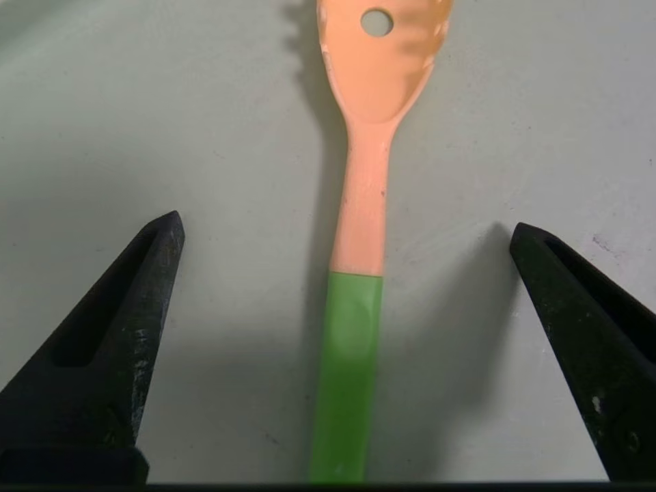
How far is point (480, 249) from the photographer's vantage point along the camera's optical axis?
128 millimetres

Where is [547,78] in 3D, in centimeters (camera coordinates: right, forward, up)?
(6.5, 13.3, 5.0)

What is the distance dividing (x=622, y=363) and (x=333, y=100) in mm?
95

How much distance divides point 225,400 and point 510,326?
84mm

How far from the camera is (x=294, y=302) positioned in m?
0.124

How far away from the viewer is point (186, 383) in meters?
0.121

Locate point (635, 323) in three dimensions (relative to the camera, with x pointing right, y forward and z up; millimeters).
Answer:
(59, 86, -15)

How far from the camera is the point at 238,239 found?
0.408ft

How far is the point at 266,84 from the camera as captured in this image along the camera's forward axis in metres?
0.128

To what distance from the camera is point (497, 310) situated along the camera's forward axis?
5.02 inches

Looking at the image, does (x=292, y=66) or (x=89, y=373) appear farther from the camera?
(x=292, y=66)

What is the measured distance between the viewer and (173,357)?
0.121 meters

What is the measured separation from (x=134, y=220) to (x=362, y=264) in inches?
2.58

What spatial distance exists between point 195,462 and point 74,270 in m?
0.063

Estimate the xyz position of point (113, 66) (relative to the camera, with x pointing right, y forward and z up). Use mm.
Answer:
(-62, 125, 52)

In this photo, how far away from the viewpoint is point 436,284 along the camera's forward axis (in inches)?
5.00

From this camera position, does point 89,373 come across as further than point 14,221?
No

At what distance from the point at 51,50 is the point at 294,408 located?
12.4cm

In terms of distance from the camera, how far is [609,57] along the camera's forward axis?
135mm

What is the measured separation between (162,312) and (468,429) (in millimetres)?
89

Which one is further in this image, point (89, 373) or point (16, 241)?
point (16, 241)
